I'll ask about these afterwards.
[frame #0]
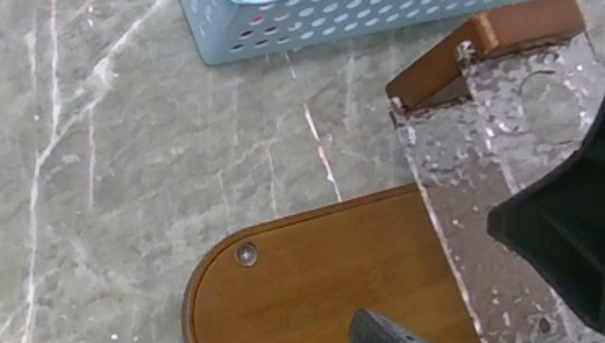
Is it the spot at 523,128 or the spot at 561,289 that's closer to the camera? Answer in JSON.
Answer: {"estimate": "spot at 561,289"}
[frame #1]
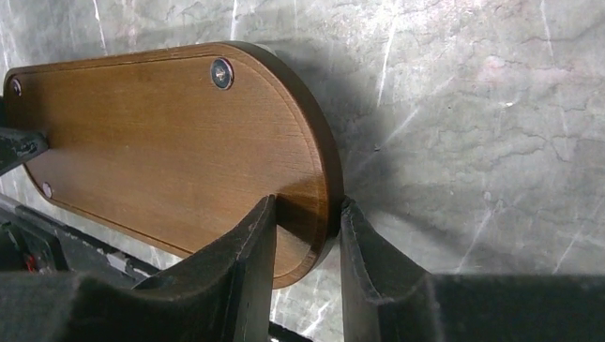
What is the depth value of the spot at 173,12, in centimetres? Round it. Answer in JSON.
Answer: {"estimate_cm": 20}
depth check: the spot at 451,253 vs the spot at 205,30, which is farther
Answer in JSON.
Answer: {"estimate": "spot at 205,30"}
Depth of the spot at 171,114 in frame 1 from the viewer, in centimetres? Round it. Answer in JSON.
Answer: {"estimate_cm": 18}
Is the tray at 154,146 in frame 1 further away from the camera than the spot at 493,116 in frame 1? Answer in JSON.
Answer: {"estimate": true}
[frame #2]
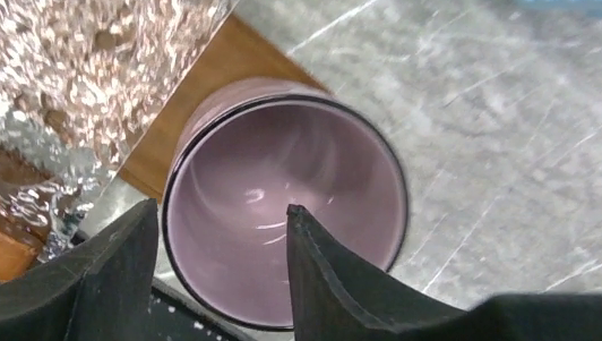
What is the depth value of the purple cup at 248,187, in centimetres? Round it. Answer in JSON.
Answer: {"estimate_cm": 25}
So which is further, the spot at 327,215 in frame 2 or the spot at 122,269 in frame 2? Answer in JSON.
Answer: {"estimate": "spot at 327,215 in frame 2"}
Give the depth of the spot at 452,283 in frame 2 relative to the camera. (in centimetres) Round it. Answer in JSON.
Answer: {"estimate_cm": 34}
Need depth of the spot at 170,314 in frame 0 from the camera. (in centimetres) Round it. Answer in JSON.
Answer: {"estimate_cm": 36}
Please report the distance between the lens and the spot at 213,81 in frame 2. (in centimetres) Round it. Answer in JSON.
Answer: {"estimate_cm": 24}
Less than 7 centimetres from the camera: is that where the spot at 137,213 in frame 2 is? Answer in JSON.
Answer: {"estimate": false}
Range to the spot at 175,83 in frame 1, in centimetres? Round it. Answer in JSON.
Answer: {"estimate_cm": 17}
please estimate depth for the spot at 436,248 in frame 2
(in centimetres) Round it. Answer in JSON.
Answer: {"estimate_cm": 33}
